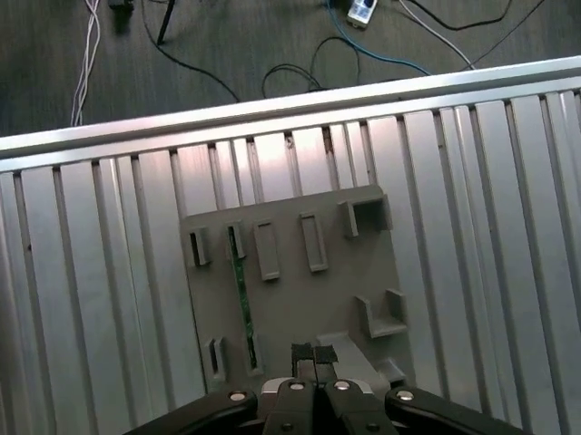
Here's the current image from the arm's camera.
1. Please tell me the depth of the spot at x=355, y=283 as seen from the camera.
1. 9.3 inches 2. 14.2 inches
2.
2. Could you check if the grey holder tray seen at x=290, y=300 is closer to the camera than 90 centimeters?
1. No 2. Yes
2.
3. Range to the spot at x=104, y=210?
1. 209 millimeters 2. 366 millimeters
2.
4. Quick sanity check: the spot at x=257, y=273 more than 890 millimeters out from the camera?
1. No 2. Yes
1.
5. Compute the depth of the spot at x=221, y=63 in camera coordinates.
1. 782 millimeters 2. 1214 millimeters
2.
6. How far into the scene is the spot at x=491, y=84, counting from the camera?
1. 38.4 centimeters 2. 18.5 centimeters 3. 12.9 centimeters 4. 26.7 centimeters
1.
